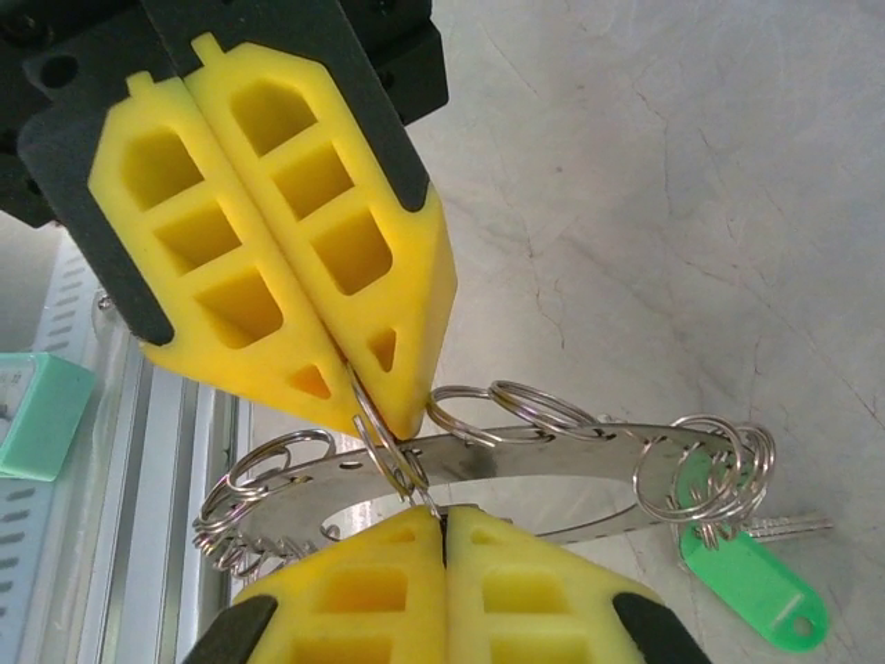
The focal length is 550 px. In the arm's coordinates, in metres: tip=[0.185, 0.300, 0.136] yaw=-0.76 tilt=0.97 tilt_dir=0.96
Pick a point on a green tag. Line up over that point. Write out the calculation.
Green tag: pixel (781, 607)
Going straight down, the gripper lands at: (517, 585)
Error right in the picture ≈ 0.079 m
Error up in the picture ≈ -0.009 m
Picture right, in the arm's axes = (cos(yaw), sin(yaw)) = (cos(-0.76), sin(-0.76)) = (0.725, -0.689)
Picture up, in the arm's axes = (-sin(yaw), cos(yaw)) = (0.689, 0.725)
Move = error right * picture right + error up * picture up = 0.079 * (0.725, -0.689) + (-0.009) * (0.689, 0.725) = (0.051, -0.061) m
Target = tip + move = (0.185, 0.300) + (0.051, -0.061) = (0.236, 0.239) m
Distance to move = sqrt(0.051^2 + (-0.061)^2) = 0.080 m
Lined up before moving (within 0.02 m)? 0.080 >= 0.02, so no
